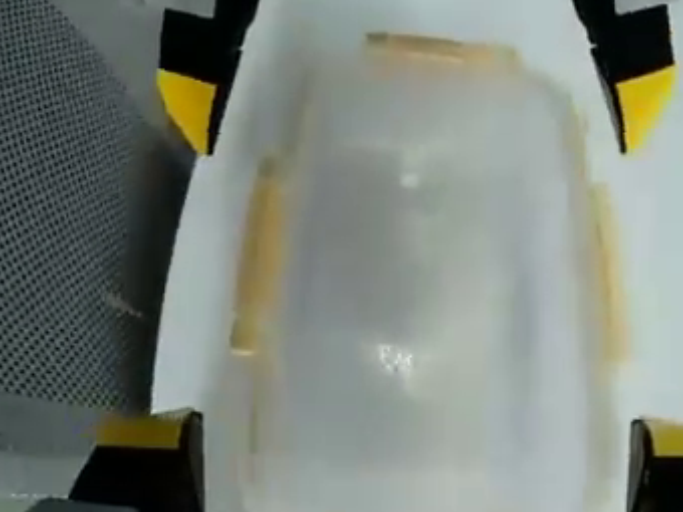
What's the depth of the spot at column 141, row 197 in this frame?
About 22.6 centimeters from the camera.
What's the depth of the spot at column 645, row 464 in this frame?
About 6.7 centimeters from the camera.
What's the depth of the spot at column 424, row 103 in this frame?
About 22.4 centimeters from the camera.
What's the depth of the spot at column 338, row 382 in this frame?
About 17.9 centimeters from the camera.
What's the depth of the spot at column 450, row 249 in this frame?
About 19.6 centimeters from the camera.
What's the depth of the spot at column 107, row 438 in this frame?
About 8.7 centimeters from the camera.
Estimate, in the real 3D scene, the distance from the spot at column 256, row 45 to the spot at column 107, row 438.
roughly 24.1 centimeters
